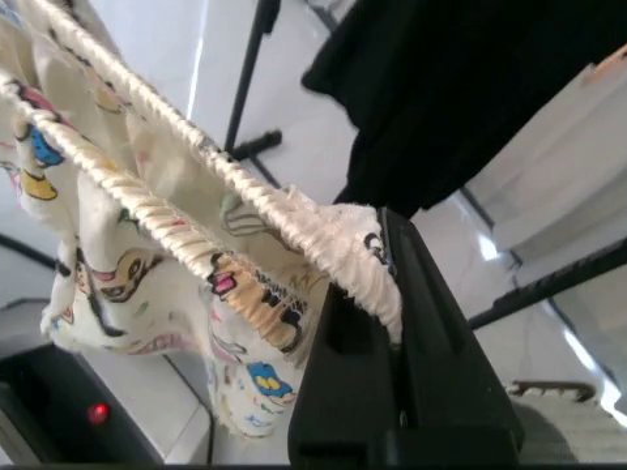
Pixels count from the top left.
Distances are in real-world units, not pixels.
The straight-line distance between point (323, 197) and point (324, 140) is 22.2 cm.
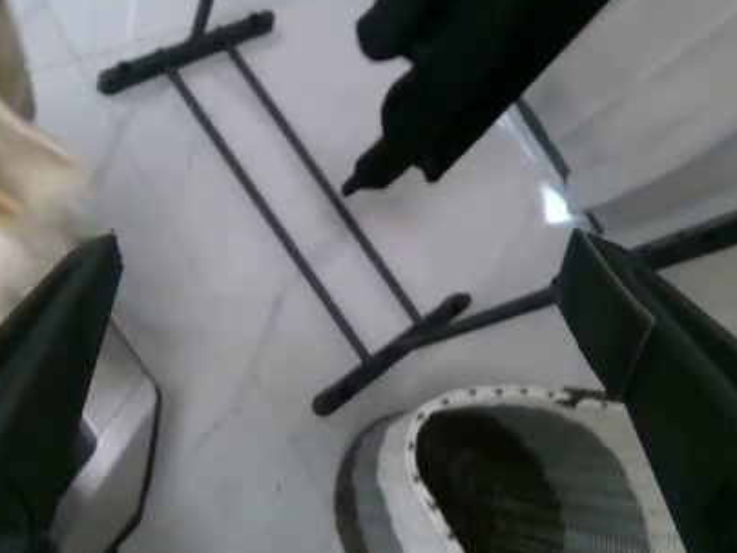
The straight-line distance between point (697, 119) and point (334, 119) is 69.7 cm.
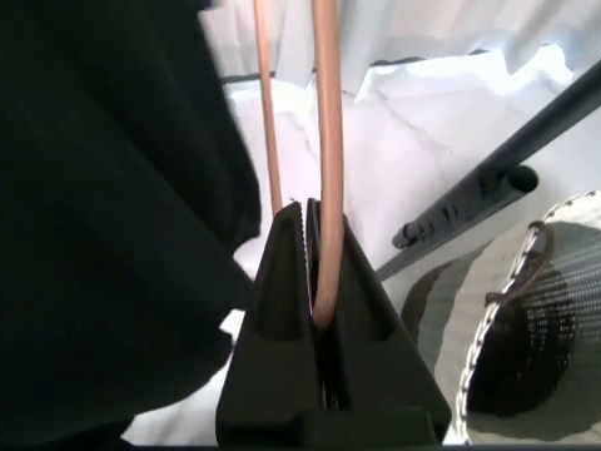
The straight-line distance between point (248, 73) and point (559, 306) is 95.6 cm.
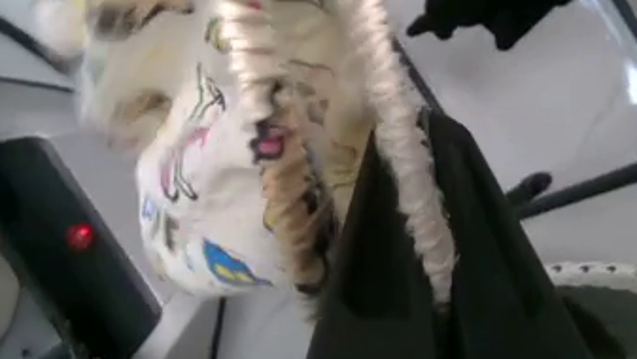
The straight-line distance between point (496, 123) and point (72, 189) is 80.2 cm.
